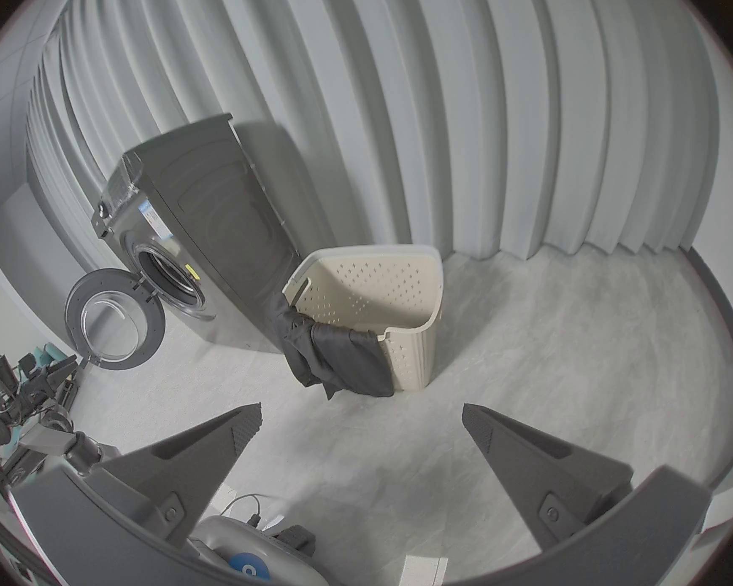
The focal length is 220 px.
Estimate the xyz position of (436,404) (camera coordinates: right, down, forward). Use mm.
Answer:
(204, 321, 579)

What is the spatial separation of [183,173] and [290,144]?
0.420 meters

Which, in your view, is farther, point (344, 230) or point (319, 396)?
point (344, 230)

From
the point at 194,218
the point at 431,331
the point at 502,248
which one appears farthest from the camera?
the point at 502,248

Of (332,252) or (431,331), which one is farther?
(332,252)

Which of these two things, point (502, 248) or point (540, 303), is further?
point (502, 248)

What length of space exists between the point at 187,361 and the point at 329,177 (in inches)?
47.13

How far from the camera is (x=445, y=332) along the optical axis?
0.736 metres

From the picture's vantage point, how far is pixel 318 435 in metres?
0.592

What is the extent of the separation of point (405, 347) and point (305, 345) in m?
0.214

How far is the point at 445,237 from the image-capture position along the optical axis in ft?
2.924

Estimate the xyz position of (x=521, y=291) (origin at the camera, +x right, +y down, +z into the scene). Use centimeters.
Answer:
(61.1, -0.7, 76.0)

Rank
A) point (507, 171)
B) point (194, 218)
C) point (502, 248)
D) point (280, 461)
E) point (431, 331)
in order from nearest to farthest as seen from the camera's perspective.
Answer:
point (431, 331) < point (194, 218) < point (280, 461) < point (507, 171) < point (502, 248)

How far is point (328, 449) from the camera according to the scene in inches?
21.86

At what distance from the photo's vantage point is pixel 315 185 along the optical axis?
2.542 ft

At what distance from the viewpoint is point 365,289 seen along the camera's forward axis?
700 millimetres

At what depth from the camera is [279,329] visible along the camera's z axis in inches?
18.59

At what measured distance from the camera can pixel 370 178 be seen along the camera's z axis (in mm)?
753

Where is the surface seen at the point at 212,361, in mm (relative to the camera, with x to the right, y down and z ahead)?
(-768, 341, 917)

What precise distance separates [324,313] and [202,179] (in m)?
0.548

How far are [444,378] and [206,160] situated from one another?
3.159 ft

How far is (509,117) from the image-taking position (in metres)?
0.531

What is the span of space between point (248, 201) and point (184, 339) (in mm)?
1064
